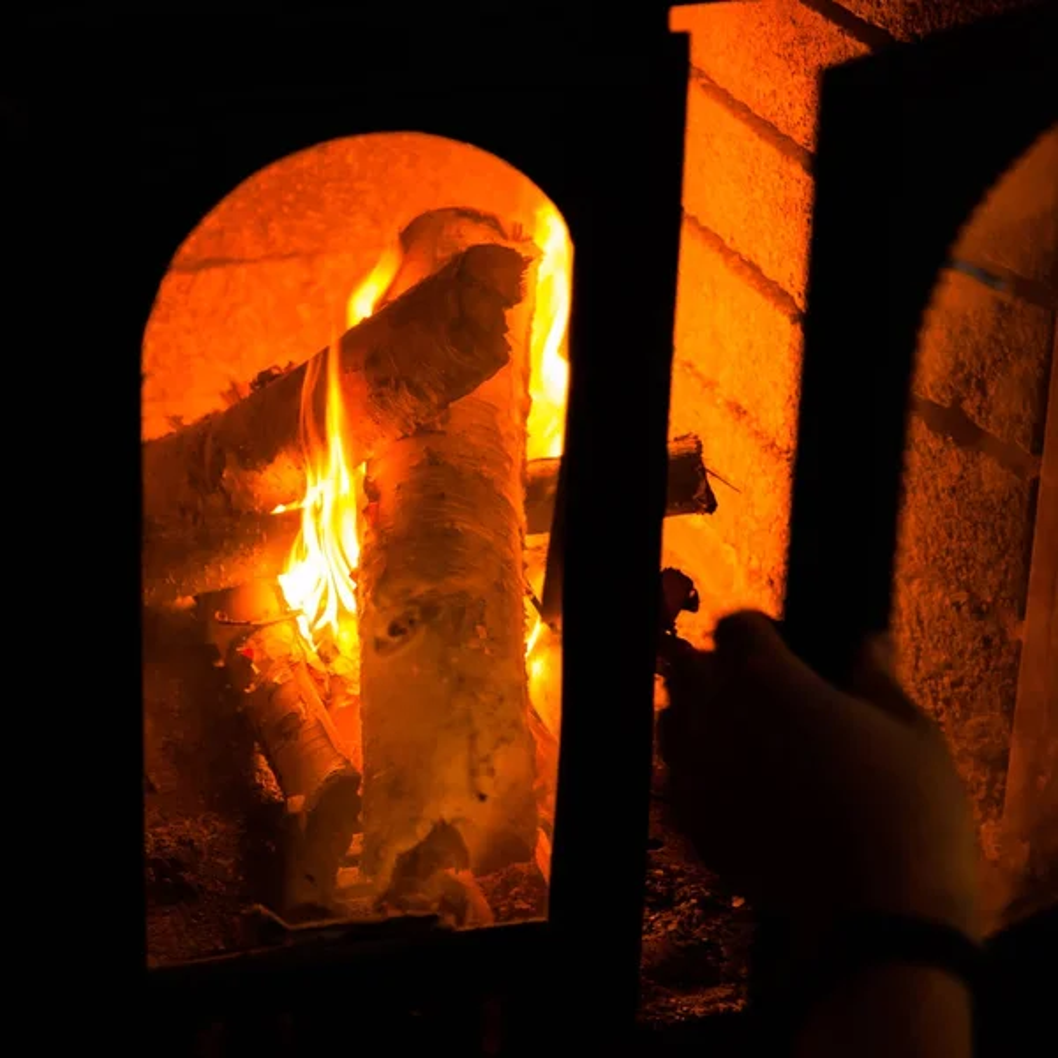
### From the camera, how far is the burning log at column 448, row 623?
0.982 metres

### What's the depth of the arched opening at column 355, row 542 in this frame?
1.085 metres

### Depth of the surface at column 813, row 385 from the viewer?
1.018 metres

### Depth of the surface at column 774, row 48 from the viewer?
1.015 metres

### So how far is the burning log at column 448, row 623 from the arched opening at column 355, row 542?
0.119 metres

